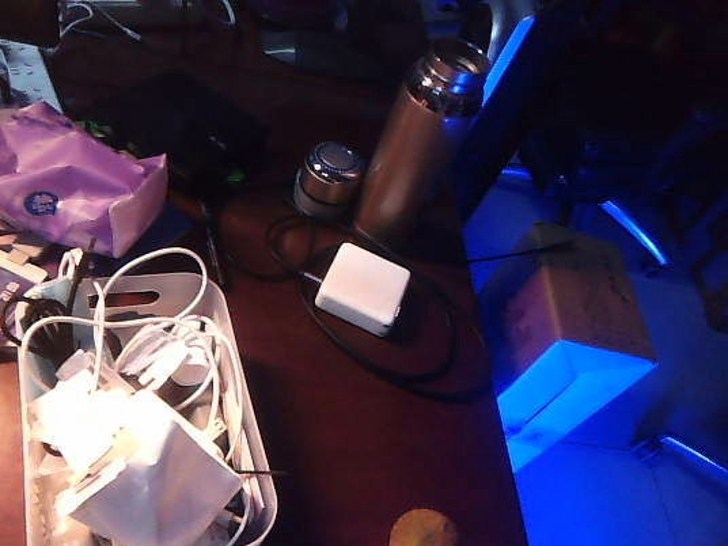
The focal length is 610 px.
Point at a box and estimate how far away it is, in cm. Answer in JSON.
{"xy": [567, 329], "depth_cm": 64.2}
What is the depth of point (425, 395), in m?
0.589
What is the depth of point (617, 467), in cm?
159.9
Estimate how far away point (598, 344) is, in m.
0.642
